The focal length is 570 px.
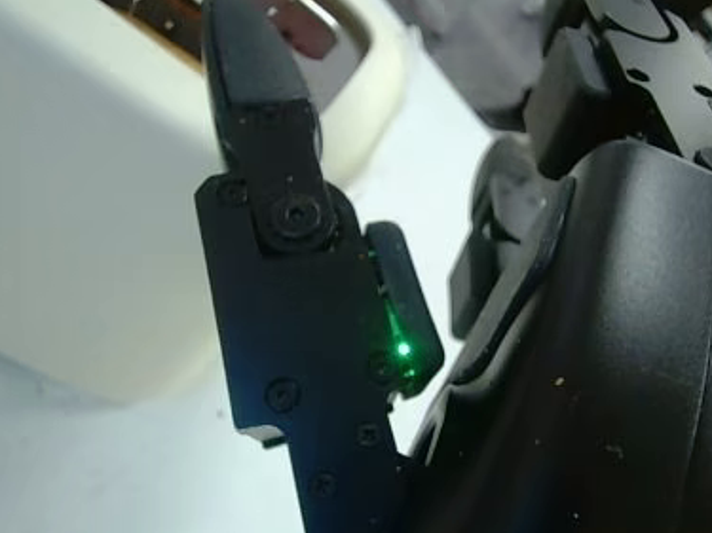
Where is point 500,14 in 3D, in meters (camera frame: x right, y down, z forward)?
(0.612, -1.072, 2.379)

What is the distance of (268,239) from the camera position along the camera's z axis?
0.268 feet

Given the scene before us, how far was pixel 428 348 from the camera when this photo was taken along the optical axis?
0.260ft

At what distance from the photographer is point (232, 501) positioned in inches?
10.10

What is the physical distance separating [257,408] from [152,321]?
13.4 cm

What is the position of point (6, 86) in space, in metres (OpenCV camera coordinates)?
(-0.082, -0.043, 0.146)

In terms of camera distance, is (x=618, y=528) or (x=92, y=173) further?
(x=92, y=173)

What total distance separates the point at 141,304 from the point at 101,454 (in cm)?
8.6

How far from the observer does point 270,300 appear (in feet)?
0.259

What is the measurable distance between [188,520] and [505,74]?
85.12 inches

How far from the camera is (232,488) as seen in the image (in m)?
0.260

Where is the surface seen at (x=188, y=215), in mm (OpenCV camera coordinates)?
(-45, -14, 161)

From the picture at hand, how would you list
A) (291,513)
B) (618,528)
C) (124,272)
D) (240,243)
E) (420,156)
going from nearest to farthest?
(618,528) < (240,243) < (124,272) < (291,513) < (420,156)

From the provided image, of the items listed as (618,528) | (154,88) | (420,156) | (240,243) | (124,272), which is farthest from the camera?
(420,156)

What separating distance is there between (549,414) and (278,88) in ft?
0.215

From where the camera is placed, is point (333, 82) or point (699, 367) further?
point (333, 82)

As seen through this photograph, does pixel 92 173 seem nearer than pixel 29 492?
Yes

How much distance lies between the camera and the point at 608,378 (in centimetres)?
6.1

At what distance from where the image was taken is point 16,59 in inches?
5.53

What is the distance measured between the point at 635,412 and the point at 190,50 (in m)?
0.165

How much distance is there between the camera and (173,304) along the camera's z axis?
0.622 feet

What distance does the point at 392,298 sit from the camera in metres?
0.081

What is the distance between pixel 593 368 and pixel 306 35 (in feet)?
0.549
